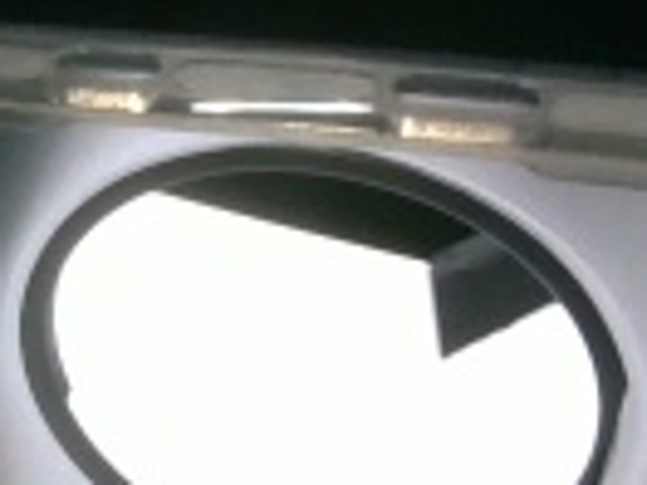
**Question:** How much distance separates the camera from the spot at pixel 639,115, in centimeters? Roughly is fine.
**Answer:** 7 centimeters or so.

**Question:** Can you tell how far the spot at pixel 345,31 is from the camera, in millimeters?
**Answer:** 1333 millimeters from the camera.

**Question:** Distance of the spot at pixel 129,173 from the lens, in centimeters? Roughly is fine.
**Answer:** 7 centimeters.

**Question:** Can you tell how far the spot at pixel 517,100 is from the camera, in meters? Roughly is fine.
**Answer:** It's 0.07 meters away.

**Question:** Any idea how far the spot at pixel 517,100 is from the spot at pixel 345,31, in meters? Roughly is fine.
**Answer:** Just about 1.29 meters.

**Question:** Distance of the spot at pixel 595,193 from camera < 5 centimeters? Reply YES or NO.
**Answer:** NO

